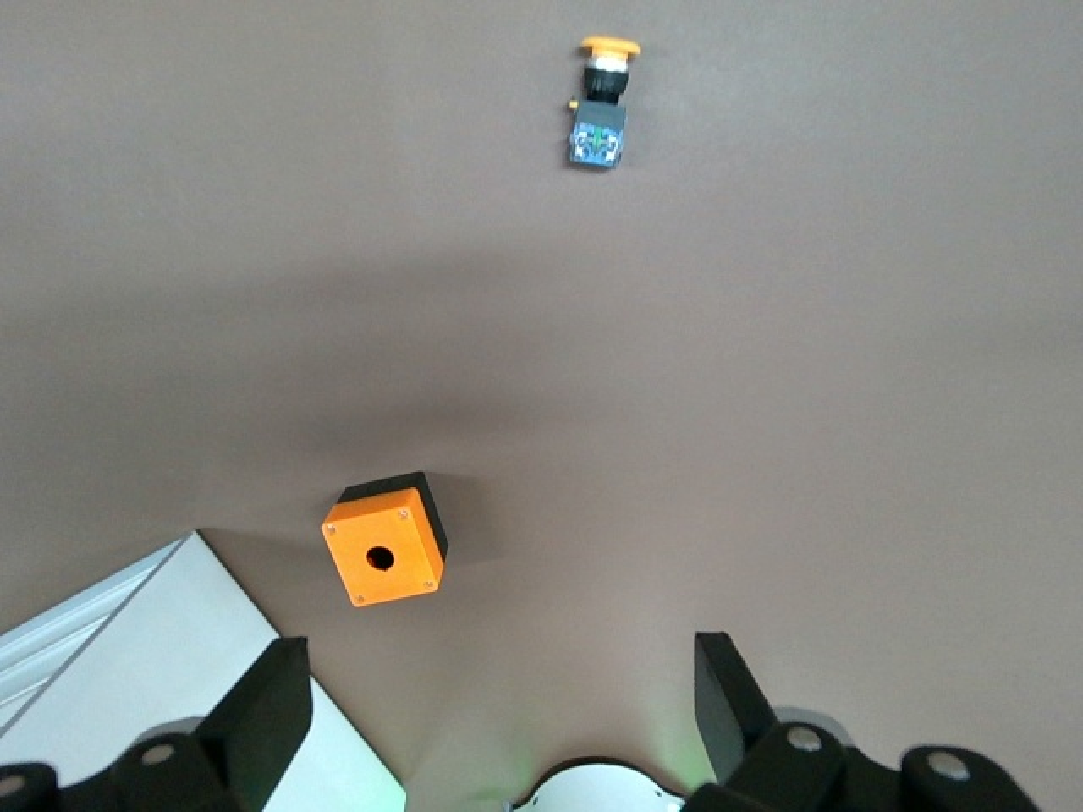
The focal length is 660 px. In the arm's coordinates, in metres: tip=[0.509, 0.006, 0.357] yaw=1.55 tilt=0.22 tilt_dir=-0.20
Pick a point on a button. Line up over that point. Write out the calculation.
Button: at (596, 105)
Spot straight below the gripper: (544, 332)
Gap right in the image ≈ 0.036 m
Gap up in the image ≈ 0.156 m
Image right, in the arm's axes = (cos(yaw), sin(yaw)) = (cos(1.55), sin(1.55)) = (0.021, 1.000)
Image up, in the arm's axes = (-sin(yaw), cos(yaw)) = (-1.000, 0.021)
Move = gap right × image right + gap up × image up = 0.036 × (0.021, 1.000) + 0.156 × (-1.000, 0.021) = (-0.155, 0.039) m
Target = tip + move = (0.509, 0.006) + (-0.155, 0.039) = (0.354, 0.045) m
Length of the move = √((-0.155)² + 0.039²) = 0.160 m
Already lined up (within 0.02 m)? 0.160 ≥ 0.02, so no
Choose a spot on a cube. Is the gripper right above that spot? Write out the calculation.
Cube: at (386, 538)
Spot straight below the gripper: (544, 332)
Gap right in the image ≈ -0.121 m
Gap up in the image ≈ -0.146 m
Image right, in the arm's axes = (cos(yaw), sin(yaw)) = (cos(1.55), sin(1.55)) = (0.021, 1.000)
Image up, in the arm's axes = (-sin(yaw), cos(yaw)) = (-1.000, 0.021)
Move = gap right × image right + gap up × image up = -0.121 × (0.021, 1.000) + (-0.146) × (-1.000, 0.021) = (0.143, -0.124) m
Target = tip + move = (0.509, 0.006) + (0.143, -0.124) = (0.652, -0.118) m
Length of the move = √(0.143² + (-0.124)²) = 0.189 m
Lined up (within 0.02 m)? 0.189 ≥ 0.02, so no
